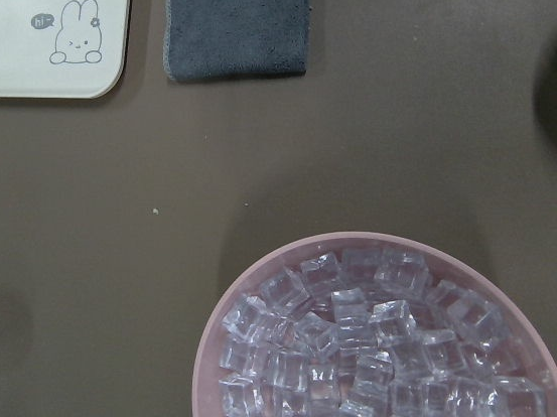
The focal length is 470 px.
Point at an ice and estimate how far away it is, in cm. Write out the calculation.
Position in the image: (242, 401)
Edge pixels: (222, 396), (261, 396)
Size in the image = 261 - 222 = 39 px
Actual size ≈ 2.6 cm
Distance = focal length * actual size / size in the image = 470 * 2.6 / 39 = 31.3 cm
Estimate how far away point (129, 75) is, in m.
0.430
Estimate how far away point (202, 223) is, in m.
0.395
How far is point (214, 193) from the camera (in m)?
0.394
